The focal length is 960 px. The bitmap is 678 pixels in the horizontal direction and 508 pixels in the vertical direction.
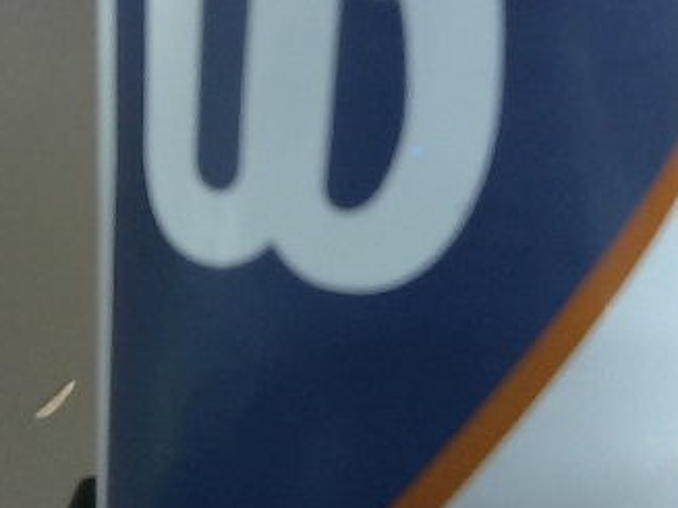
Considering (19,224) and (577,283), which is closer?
(577,283)

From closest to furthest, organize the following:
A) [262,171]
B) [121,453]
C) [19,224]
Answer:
1. [262,171]
2. [121,453]
3. [19,224]

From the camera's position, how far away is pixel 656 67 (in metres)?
0.091

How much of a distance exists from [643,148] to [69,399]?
12.6 cm

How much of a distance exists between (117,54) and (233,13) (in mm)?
19

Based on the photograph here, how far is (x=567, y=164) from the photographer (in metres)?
0.089

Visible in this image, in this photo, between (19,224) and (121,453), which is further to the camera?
(19,224)

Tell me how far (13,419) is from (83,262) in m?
0.033

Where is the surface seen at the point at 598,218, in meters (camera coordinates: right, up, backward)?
(0.024, 0.003, -0.093)

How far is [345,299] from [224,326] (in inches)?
0.50

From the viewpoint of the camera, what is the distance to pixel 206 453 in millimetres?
99

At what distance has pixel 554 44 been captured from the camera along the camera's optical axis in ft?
0.282

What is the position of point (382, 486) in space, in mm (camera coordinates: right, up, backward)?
(4, -22, -95)

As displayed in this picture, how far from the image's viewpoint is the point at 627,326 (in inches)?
3.94

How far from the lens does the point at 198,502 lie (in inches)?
3.97

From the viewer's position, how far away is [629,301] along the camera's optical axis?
0.099 m

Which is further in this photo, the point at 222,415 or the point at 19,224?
the point at 19,224

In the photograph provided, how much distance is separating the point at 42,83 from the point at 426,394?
111 mm

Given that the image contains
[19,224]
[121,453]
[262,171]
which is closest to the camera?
[262,171]

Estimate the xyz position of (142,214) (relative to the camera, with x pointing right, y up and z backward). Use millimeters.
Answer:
(-21, 4, -99)

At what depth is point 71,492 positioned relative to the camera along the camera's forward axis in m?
0.187

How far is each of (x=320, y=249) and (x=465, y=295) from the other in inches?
0.55

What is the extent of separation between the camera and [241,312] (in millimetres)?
93
